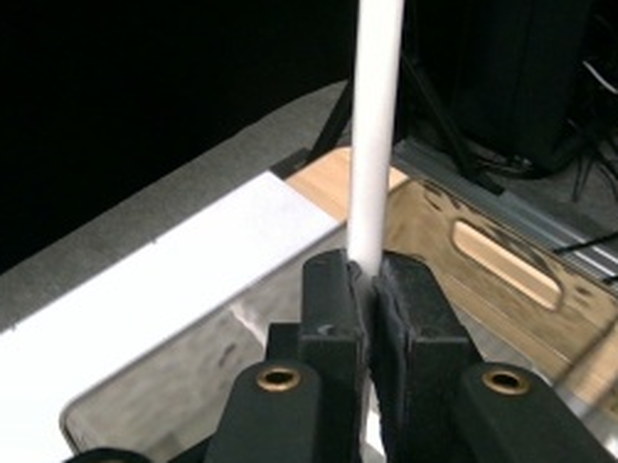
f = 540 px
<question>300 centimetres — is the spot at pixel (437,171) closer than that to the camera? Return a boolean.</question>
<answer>True</answer>
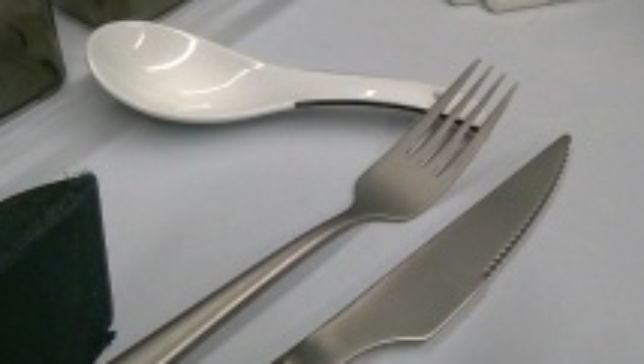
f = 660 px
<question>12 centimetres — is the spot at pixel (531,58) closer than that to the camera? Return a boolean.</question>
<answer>False</answer>
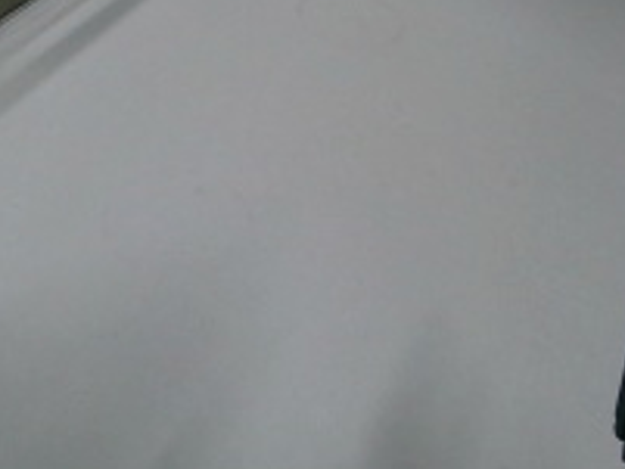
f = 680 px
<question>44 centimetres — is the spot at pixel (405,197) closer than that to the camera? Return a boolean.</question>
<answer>True</answer>
